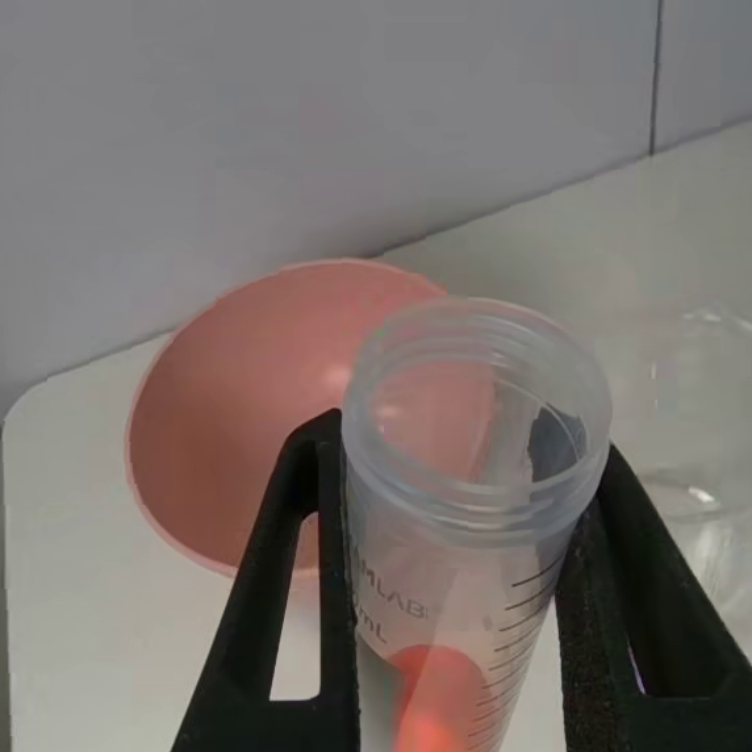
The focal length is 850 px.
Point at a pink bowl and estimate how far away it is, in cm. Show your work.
Position in the image: (253, 370)
Edge pixels: (151, 522), (349, 260)
Size in the image = sqrt((349 - 151)**2 + (522 - 260)**2) = 328 px
Actual size ~ 13.9 cm
Depth = focal length * actual size / size in the image = 850 * 13.9 / 328 = 36.0 cm
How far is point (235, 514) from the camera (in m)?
0.381
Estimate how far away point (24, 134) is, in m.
0.357
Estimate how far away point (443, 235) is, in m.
0.465
